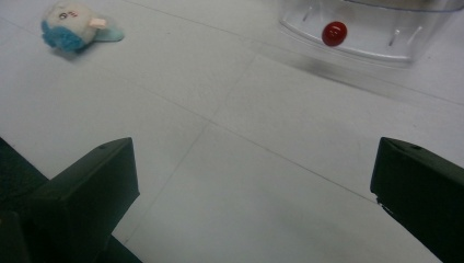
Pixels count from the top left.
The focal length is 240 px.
- The plush toy @ [74, 26] — depth, in centimetres? Tell me briefly.
- About 23.9 centimetres.
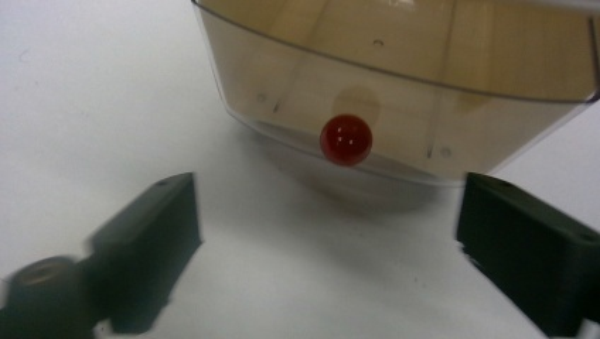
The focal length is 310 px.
- The red knob @ [347, 137] — depth, in centimetres? Tell me briefly.
- About 10.0 centimetres.
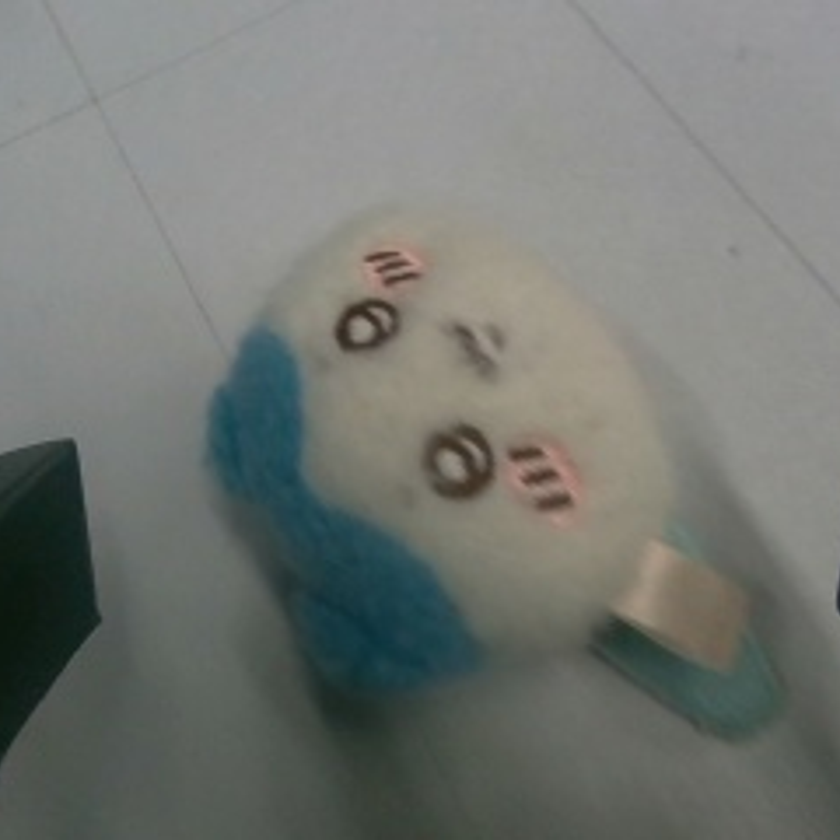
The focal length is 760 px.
- The plush toy @ [435, 432] — depth, in centimetres? Tell me briefly.
- About 8.6 centimetres.
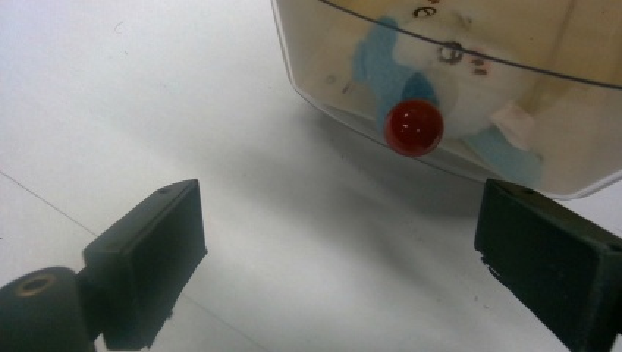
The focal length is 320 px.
- The plush toy @ [446, 91] — depth, in centimetres? Tell me briefly.
- About 11.1 centimetres.
